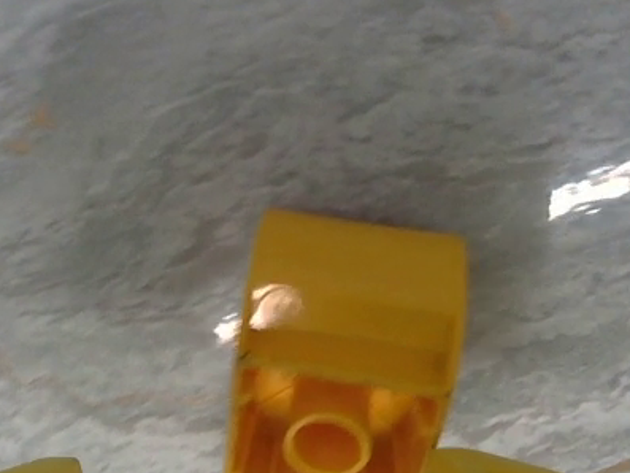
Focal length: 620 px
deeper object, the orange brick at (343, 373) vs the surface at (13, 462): the surface at (13, 462)
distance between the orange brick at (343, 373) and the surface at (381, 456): 2.4 cm
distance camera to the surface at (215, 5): 9.3 cm
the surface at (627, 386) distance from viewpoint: 11.3 cm
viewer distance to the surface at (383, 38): 9.3 cm
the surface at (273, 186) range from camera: 10.3 cm
